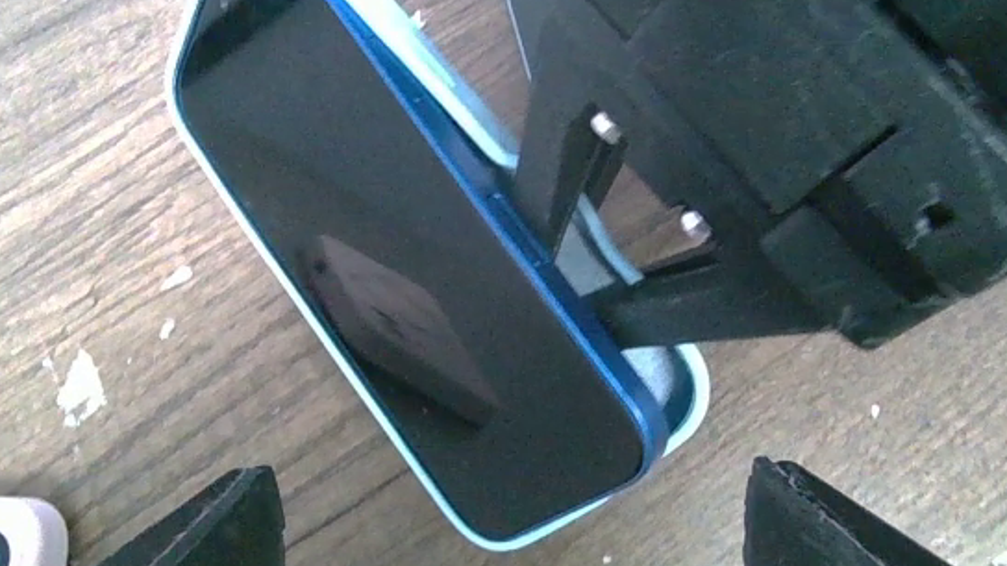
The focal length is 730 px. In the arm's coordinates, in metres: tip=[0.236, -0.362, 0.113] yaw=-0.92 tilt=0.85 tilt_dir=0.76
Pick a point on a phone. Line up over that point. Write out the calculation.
Phone: pixel (356, 156)
Spot straight below the gripper: (553, 529)
Error right in the image ≈ -0.038 m
Error up in the image ≈ 0.075 m
Image right, in the arm's axes = (cos(yaw), sin(yaw)) = (cos(-0.92), sin(-0.92)) = (0.606, -0.796)
Image up, in the arm's axes = (-sin(yaw), cos(yaw)) = (0.796, 0.606)
Move = error right × image right + error up × image up = -0.038 × (0.606, -0.796) + 0.075 × (0.796, 0.606) = (0.037, 0.076) m
Target = tip + move = (0.236, -0.362) + (0.037, 0.076) = (0.273, -0.286) m
Distance to move = √(0.037² + 0.076²) = 0.085 m
Lined up to begin with (within 0.02 m)? 0.085 ≥ 0.02, so no
